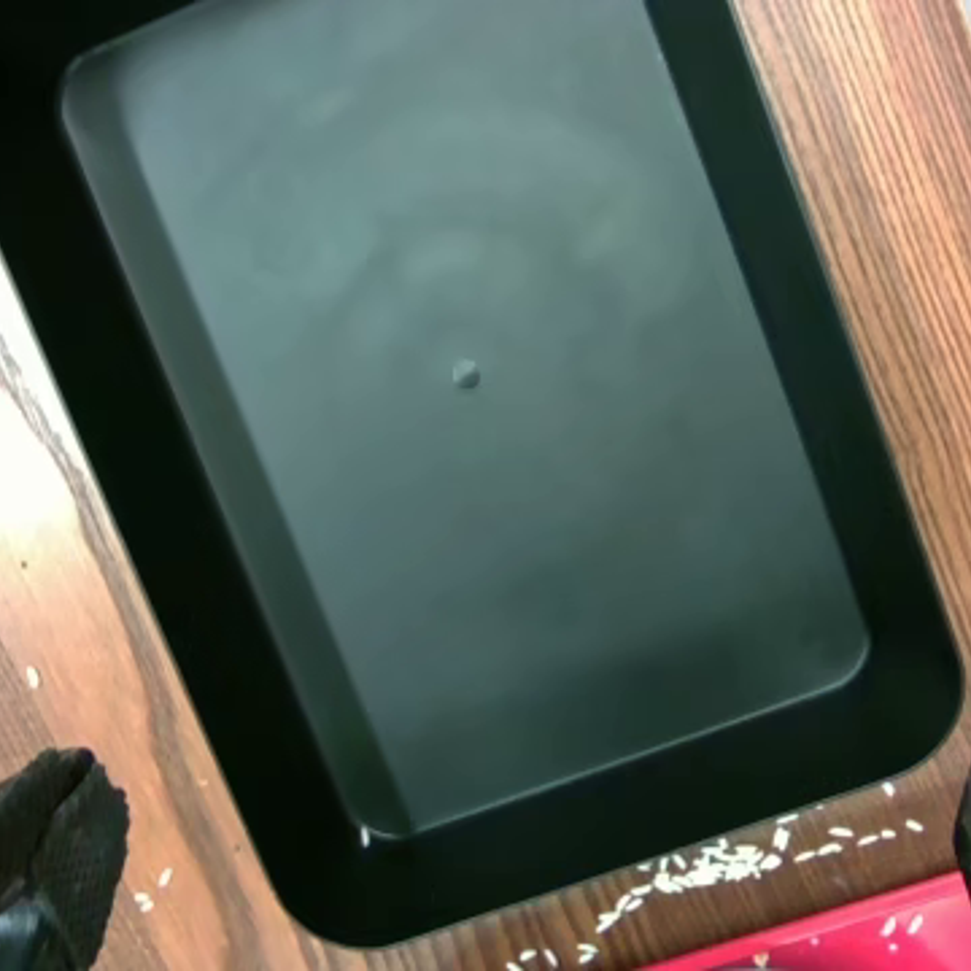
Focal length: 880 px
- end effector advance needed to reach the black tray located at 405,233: 0.19 meters
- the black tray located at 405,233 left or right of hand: left
